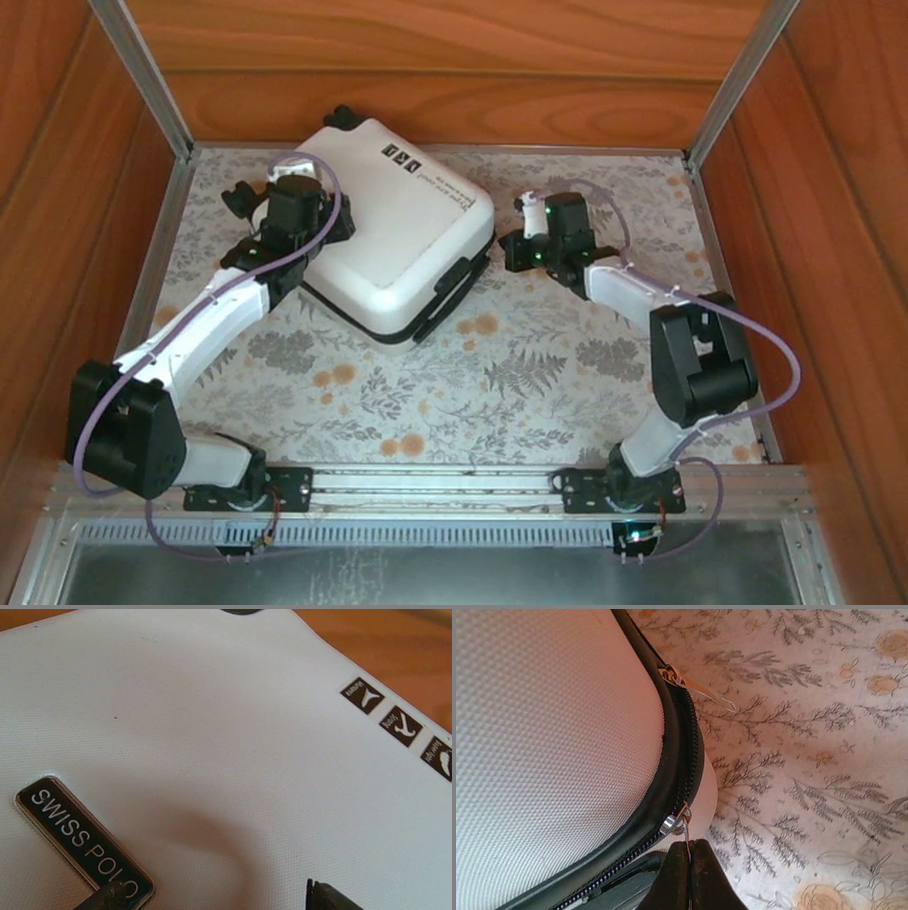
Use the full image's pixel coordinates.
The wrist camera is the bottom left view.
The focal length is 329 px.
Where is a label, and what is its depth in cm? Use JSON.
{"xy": [83, 835], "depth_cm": 12.1}
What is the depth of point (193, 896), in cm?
12.1
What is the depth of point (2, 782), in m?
0.125
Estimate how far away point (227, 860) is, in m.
0.132
